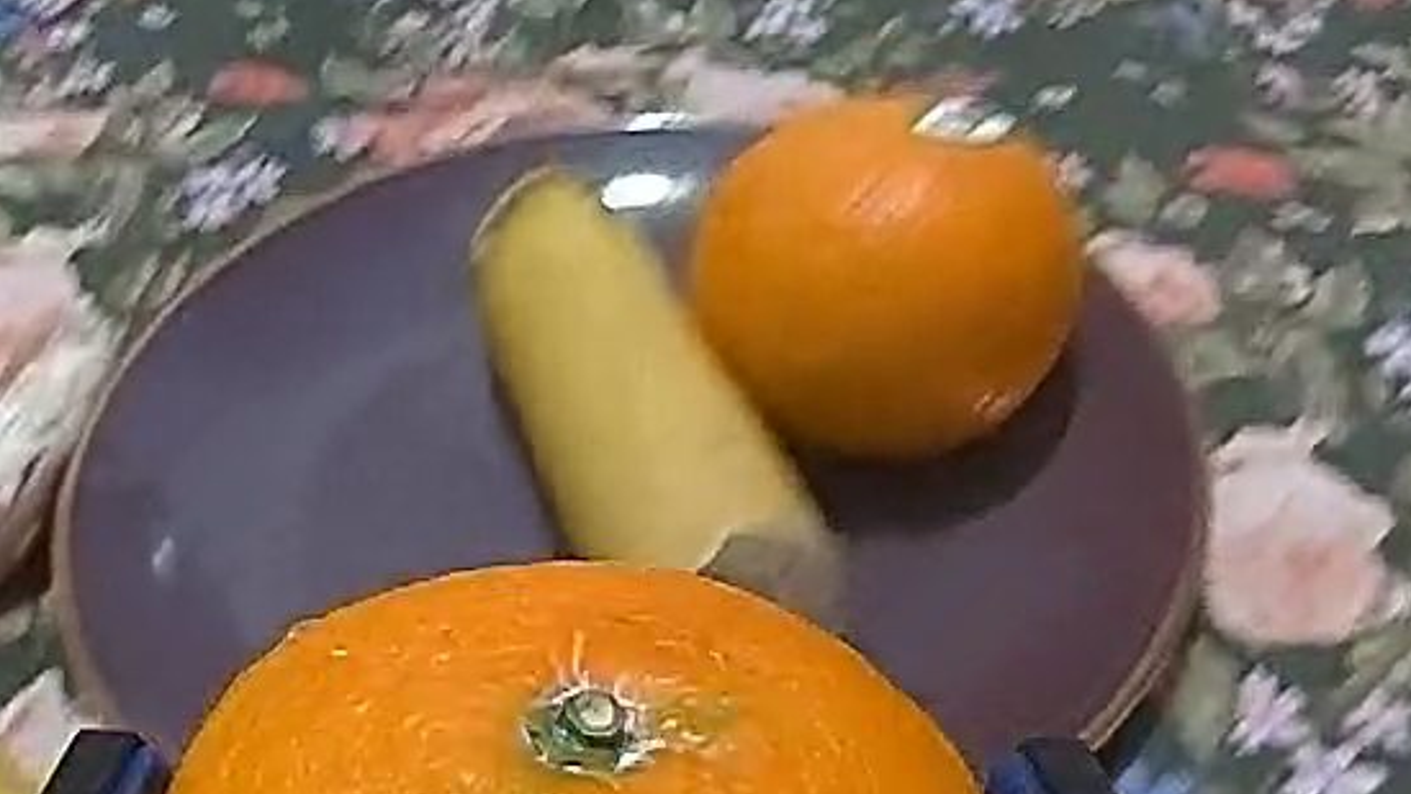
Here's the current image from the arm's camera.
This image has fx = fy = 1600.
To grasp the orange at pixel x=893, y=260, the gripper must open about 2.6 inches.
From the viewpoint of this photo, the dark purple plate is 11.5 inches away.
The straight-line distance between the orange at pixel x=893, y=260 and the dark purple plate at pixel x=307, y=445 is 4.5 inches.
